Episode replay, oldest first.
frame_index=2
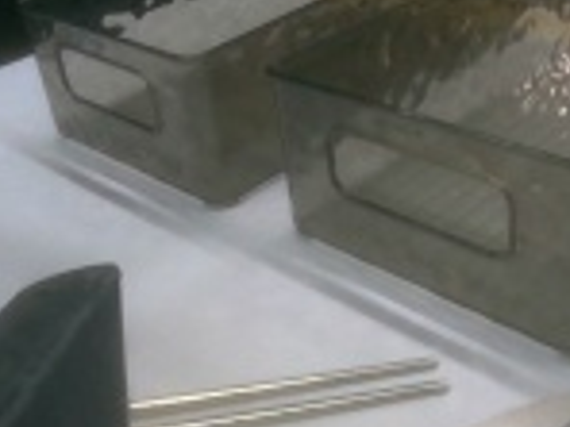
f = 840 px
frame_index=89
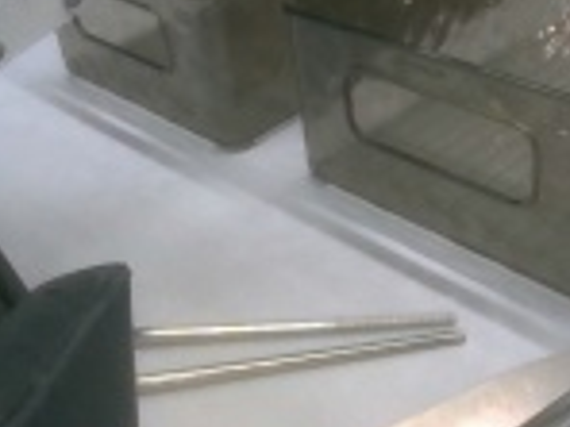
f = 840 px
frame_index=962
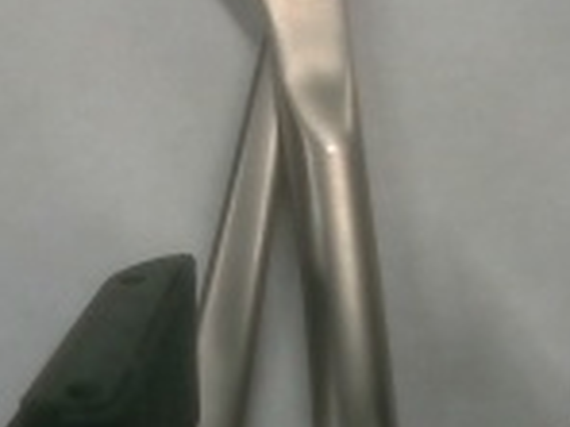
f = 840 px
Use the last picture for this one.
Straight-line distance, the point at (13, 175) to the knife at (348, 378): 2.4 inches.
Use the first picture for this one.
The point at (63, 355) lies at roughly 3.2 inches from the camera.
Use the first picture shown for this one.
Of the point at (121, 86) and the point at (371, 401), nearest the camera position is the point at (371, 401).
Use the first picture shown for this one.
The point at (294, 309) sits 12.9 inches from the camera.
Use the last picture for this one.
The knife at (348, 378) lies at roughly 5.1 inches from the camera.
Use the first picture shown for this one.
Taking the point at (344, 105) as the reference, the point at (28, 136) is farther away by 7.3 inches.
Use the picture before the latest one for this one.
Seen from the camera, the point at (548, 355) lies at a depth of 10.0 inches.
